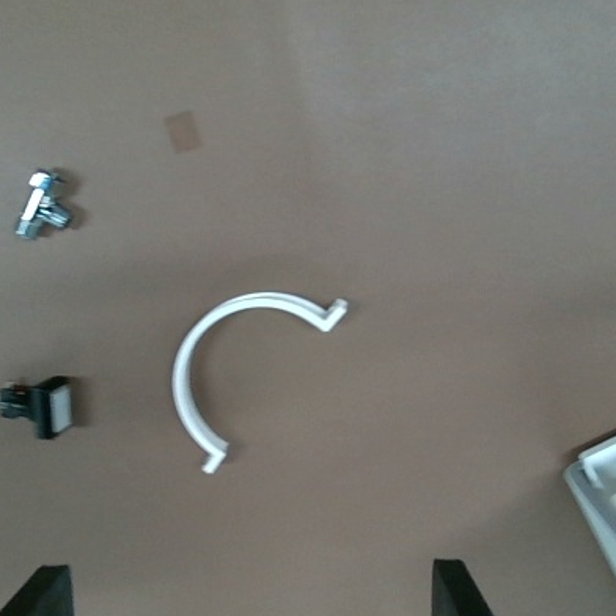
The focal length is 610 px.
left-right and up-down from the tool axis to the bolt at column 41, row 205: 19.7 centimeters left, then 14.7 centimeters up
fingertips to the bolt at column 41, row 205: 42.5 centimeters
